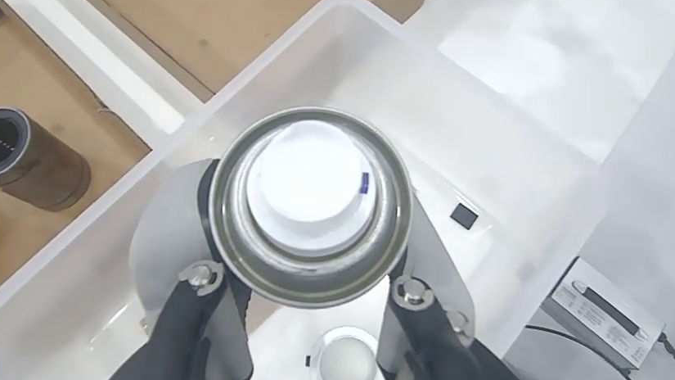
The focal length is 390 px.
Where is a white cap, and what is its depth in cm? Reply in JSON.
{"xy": [311, 187], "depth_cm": 8.6}
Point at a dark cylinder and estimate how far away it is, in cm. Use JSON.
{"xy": [6, 149], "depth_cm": 26.2}
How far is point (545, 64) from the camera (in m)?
0.334
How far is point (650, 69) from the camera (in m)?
0.332
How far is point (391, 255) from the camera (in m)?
0.094
